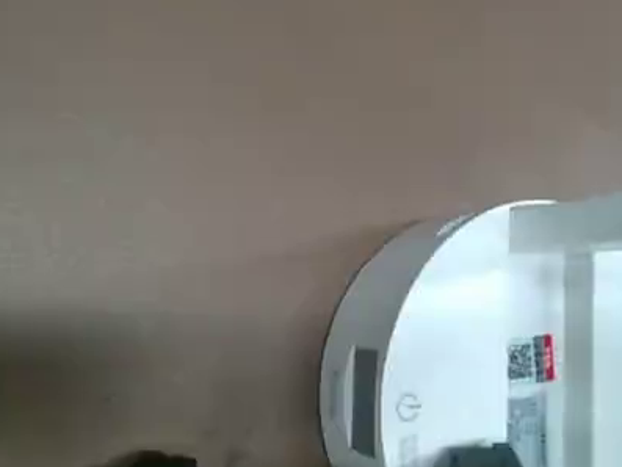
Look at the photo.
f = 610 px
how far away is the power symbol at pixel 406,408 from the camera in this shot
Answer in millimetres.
150 millimetres
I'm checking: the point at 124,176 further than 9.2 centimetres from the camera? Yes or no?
yes
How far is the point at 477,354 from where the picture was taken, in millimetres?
161 millimetres
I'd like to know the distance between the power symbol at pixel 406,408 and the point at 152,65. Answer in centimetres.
11.4 centimetres
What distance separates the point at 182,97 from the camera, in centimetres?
17.4 centimetres
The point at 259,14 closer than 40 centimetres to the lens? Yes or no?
yes
